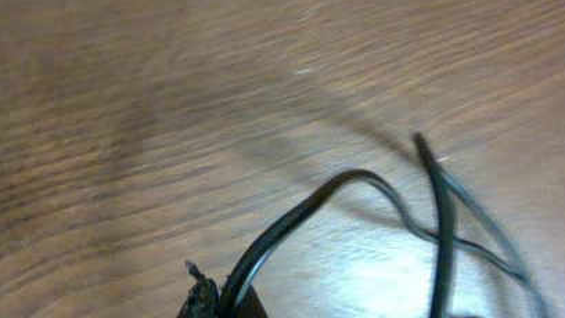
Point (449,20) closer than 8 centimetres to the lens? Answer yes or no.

no

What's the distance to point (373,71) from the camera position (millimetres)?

170 millimetres

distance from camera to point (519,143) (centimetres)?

20.6 centimetres

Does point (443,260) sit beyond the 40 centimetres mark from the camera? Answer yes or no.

no

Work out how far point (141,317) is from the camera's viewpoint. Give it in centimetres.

13.2 centimetres

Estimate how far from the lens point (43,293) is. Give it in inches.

4.7 inches

